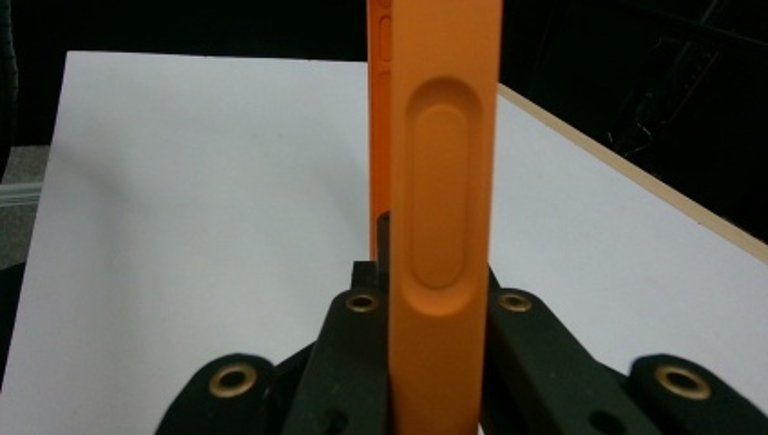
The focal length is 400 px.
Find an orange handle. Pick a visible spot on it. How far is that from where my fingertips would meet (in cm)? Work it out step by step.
Where the fingertips would meet: at (414, 239), depth ≈ 11.2 cm
Orange handle: at (446, 31), depth ≈ 4.5 cm
Ahead = object depth - fingertip depth = 4.5 - 11.2 = -6.7 cm
Right of the fingertips ≈ -0.2 cm
Down from the fingertips ≈ -2.8 cm
Straight-line distance = sqrt(ahead^2 + right^2 + down^2) = sqrt((-6.7)^2 + (-0.2)^2 + (-2.8)^2) = 7.3 cm
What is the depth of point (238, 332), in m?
0.190
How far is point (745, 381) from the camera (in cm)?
22.5
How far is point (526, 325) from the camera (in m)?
0.066
